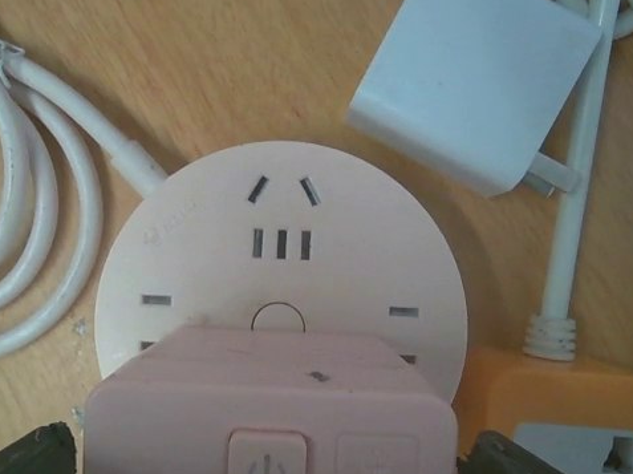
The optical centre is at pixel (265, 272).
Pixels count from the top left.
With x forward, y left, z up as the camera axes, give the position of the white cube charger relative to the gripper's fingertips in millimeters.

(40, -54, 87)

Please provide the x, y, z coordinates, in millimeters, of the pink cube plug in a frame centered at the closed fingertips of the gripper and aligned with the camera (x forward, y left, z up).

(-17, 0, 5)

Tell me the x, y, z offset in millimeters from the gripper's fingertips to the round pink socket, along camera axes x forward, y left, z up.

(43, -4, 50)

